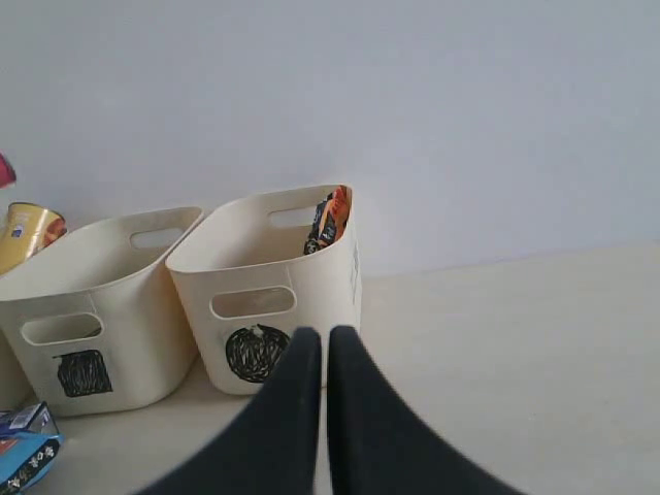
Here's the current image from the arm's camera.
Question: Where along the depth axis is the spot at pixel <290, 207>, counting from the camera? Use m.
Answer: 0.667 metres.

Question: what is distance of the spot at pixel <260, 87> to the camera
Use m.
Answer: 0.617 metres.

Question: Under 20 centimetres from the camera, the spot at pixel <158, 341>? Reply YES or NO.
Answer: NO.

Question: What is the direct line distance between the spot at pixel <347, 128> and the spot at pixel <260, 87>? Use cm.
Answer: 11.6 centimetres.

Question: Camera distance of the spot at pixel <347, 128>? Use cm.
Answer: 63.0 centimetres.

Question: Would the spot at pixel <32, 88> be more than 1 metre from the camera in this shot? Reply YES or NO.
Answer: NO.

